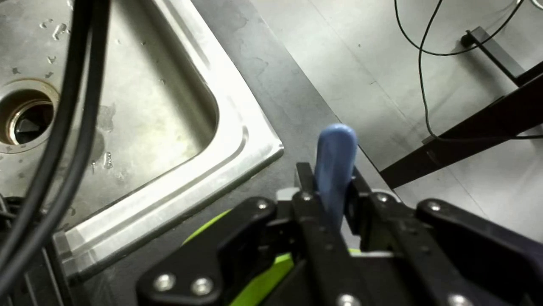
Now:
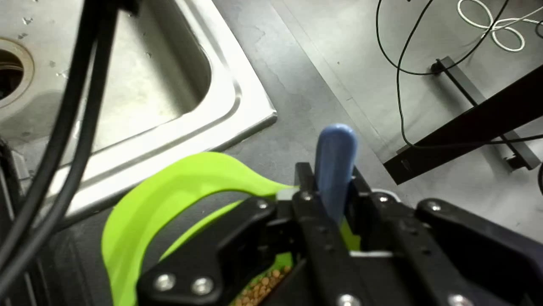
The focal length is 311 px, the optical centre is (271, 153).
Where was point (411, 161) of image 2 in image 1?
[436, 152]
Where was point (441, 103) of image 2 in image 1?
[473, 79]
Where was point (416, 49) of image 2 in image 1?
[443, 21]
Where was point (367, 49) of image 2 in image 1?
[390, 26]
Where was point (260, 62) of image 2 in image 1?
[265, 94]
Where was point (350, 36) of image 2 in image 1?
[370, 15]
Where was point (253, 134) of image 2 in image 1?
[262, 169]
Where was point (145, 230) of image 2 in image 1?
hidden
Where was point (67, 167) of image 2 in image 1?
[96, 216]
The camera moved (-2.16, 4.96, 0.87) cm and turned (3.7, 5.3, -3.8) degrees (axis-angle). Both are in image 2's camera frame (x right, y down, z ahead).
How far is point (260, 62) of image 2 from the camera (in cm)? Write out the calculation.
In image 1: (265, 94)
Lens distortion: small
With the camera's turn undone = (265, 94) rotated by (-3.7, -5.3, 3.8) degrees = (240, 113)
Shift in y = 113 - 62 = 51 px
Pixels from centre = 113 - 153 = -40 px
Depth = (focal length · move down - pixels from centre · move ahead) / shift = (311 · 4.96 - (-40) · 0.87) / 51 = (1542.56 - (-34.8)) / 51 = 1577.36 / 51 = 30.9 cm
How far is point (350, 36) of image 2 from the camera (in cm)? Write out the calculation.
In image 1: (370, 15)
Lens distortion: small
With the camera's turn undone = (370, 15) rotated by (-3.7, -5.3, 3.8) degrees = (345, 47)
Shift in y = 47 - 36 = 11 px
Pixels from centre = 47 - 153 = -106 px
Depth = (focal length · move down - pixels from centre · move ahead) / shift = (311 · 4.96 - (-106) · 0.87) / 11 = (1542.56 - (-92.22)) / 11 = 1634.78 / 11 = 148.6 cm
